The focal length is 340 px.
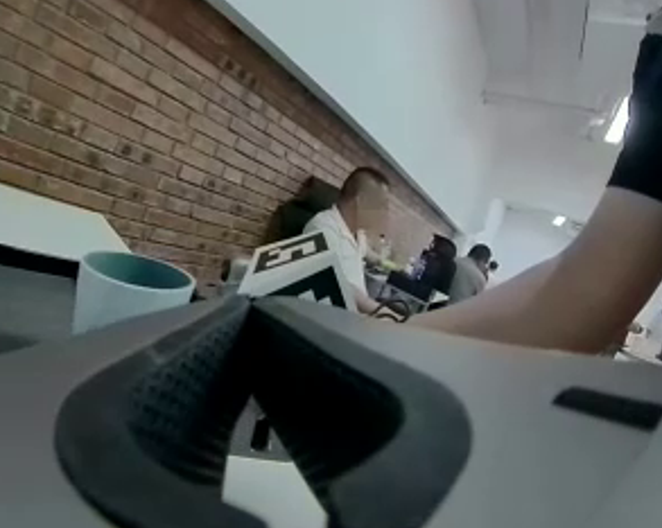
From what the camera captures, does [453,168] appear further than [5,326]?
Yes

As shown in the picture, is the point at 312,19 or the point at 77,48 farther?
the point at 312,19

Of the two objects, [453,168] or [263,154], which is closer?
[263,154]

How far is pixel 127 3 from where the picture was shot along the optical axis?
1.924 feet

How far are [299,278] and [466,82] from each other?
309.8 centimetres

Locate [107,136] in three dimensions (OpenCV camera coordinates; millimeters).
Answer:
(-597, -312, 744)

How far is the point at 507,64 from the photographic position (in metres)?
2.96

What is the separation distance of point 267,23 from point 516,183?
4503mm

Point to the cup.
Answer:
(132, 289)

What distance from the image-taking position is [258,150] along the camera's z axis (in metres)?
1.23

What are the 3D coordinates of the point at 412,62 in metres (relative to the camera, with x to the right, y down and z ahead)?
(0.501, -1.071, 1.682)

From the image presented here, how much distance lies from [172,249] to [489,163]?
4633 millimetres

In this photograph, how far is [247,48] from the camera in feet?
3.13

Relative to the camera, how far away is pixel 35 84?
527mm

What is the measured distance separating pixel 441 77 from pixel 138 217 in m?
2.14

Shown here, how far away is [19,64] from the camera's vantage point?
18.64 inches

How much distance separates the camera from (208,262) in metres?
1.30

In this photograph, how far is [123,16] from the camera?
1.964 feet
